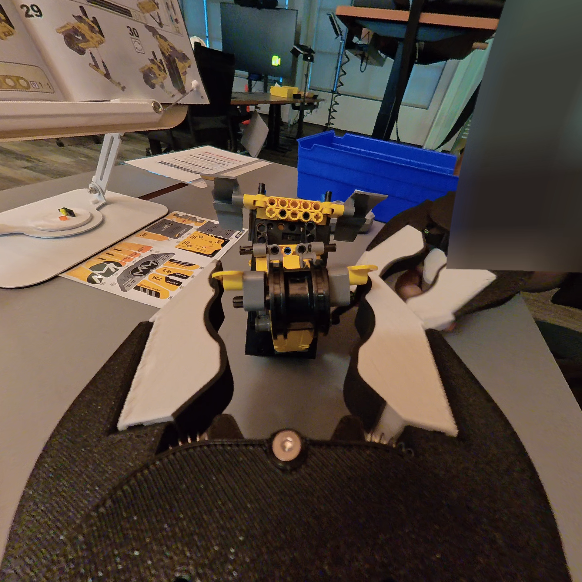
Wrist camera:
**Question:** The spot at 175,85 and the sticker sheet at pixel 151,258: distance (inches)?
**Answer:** 8.5

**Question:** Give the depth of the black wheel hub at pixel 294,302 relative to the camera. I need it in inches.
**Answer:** 4.3

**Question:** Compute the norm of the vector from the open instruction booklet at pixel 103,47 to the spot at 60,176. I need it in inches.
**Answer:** 111.4

